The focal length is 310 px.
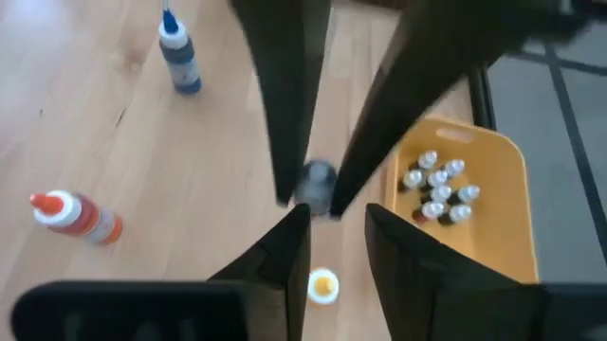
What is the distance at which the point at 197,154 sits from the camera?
37.3 cm

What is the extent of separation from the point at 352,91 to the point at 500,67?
1647mm

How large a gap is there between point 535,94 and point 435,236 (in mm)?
1729

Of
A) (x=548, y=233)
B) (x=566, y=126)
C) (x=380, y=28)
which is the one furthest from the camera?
(x=566, y=126)

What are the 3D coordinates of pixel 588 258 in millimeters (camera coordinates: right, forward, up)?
(1239, 1324, -396)

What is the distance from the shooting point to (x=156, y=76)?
0.403 meters

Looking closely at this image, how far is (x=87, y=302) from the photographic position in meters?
0.035

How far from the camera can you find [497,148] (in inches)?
14.15

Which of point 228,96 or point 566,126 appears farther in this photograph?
point 566,126

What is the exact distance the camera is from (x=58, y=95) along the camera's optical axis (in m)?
0.372

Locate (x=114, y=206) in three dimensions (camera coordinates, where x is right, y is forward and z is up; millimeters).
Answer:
(-208, 336, -44)

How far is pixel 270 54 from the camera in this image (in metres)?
0.078

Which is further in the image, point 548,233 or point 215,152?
point 548,233

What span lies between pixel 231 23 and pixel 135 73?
156 mm

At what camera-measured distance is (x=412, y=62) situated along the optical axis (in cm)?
7.0

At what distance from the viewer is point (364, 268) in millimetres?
355

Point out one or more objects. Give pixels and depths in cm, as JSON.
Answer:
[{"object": "yellow-orange bin", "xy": [493, 247], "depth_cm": 34.9}]

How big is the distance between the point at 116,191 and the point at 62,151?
0.081 m
